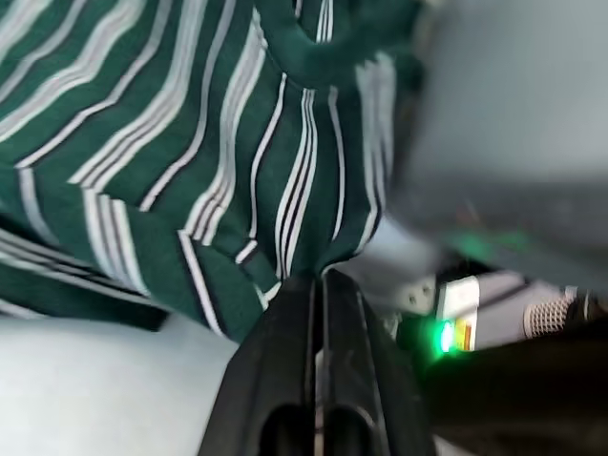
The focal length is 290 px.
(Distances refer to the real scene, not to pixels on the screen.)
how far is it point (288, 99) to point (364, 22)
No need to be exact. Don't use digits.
five centimetres
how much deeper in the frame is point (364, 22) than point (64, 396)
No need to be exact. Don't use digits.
four centimetres
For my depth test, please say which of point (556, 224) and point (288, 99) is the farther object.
point (288, 99)
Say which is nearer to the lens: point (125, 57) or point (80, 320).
point (80, 320)
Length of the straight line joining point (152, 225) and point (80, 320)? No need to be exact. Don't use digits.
four centimetres
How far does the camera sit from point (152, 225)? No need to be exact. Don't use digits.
ten centimetres
